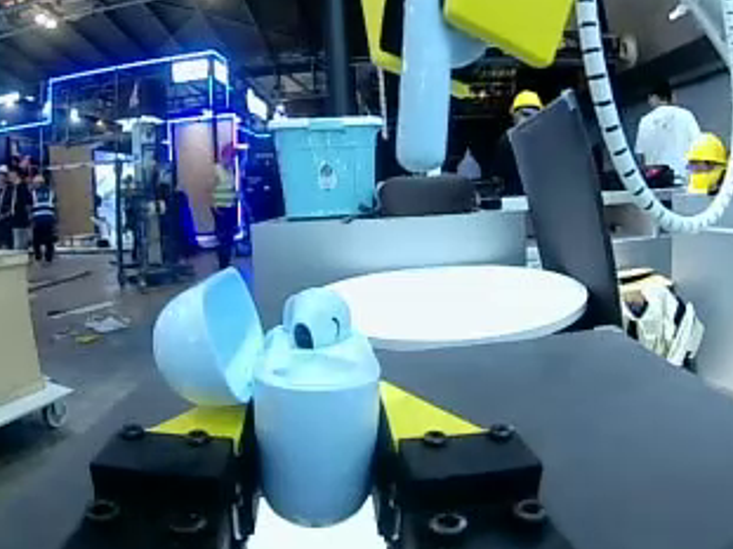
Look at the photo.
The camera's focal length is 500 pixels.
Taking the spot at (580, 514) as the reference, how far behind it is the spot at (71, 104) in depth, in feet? 16.4 feet
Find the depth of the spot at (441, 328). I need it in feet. 2.9 feet
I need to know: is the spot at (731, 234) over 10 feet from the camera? no
